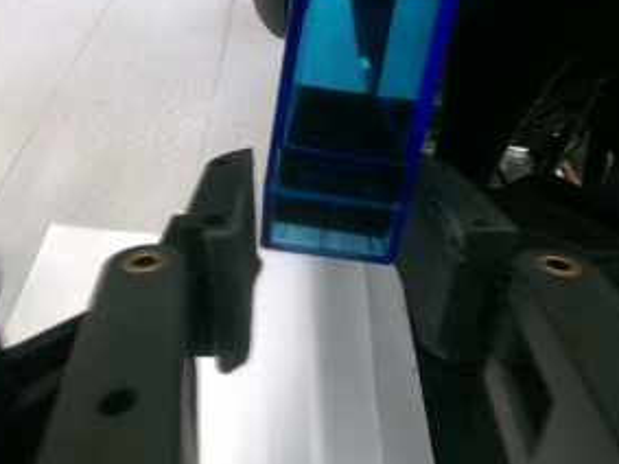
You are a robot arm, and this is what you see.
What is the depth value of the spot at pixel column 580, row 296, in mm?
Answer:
70
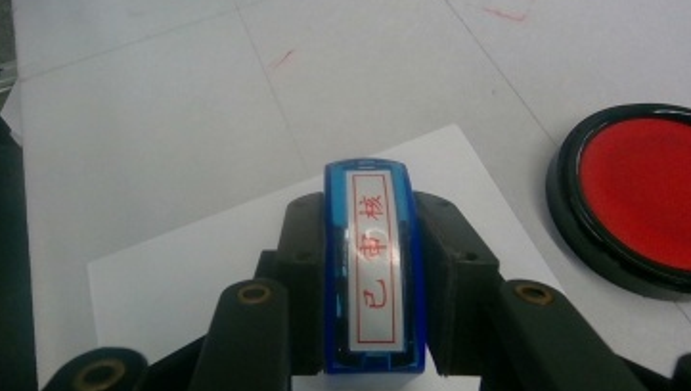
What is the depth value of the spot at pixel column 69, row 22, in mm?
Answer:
202
